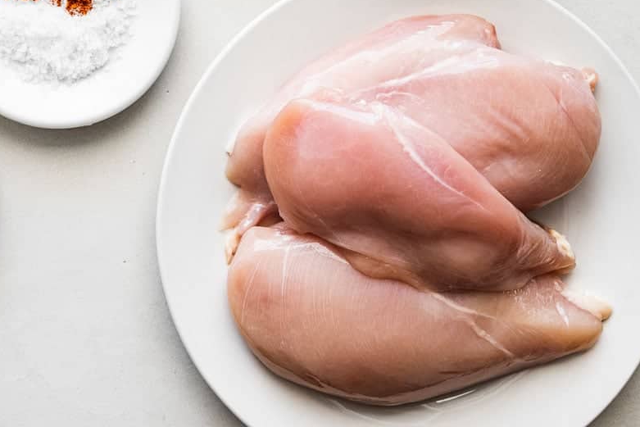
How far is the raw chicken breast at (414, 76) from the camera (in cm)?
56.9
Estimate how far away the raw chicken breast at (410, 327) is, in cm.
57.2
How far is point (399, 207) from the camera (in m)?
0.558
